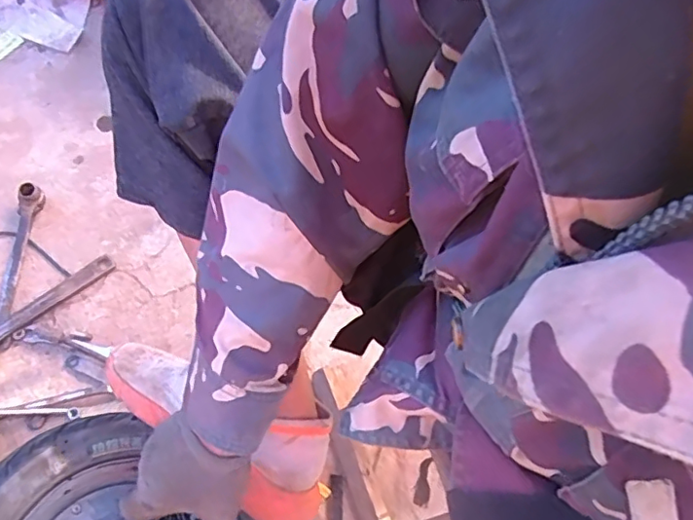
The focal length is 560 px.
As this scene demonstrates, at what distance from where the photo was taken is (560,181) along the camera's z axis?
162mm

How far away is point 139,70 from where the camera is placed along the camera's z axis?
420 mm

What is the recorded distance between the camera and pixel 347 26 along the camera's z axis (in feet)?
0.99

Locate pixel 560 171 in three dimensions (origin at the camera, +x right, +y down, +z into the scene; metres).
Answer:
(0.054, -0.022, 0.161)

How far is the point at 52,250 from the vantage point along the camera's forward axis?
82.5cm

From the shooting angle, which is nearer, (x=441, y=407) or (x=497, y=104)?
(x=497, y=104)

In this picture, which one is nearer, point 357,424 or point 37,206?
point 357,424

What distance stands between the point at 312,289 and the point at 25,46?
40.41 inches

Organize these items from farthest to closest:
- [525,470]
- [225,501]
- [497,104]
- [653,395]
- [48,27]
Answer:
[48,27]
[225,501]
[525,470]
[497,104]
[653,395]

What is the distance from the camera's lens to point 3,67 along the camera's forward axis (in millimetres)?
1031

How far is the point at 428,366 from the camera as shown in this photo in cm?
38.7

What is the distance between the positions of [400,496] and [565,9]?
716mm

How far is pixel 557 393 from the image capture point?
146 mm

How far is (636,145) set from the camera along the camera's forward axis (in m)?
0.16

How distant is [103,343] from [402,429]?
21.34 inches

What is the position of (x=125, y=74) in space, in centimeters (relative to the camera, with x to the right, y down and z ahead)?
(-17.8, -14.9, 43.6)

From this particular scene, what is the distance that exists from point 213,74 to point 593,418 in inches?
14.02

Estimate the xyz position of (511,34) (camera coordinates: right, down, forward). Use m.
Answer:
(0.037, -0.053, 0.146)

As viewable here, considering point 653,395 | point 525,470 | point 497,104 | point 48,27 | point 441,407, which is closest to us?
point 653,395

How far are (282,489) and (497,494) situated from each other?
0.944 ft

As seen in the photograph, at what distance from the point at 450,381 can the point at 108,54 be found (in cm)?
36.1

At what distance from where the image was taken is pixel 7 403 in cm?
69.5
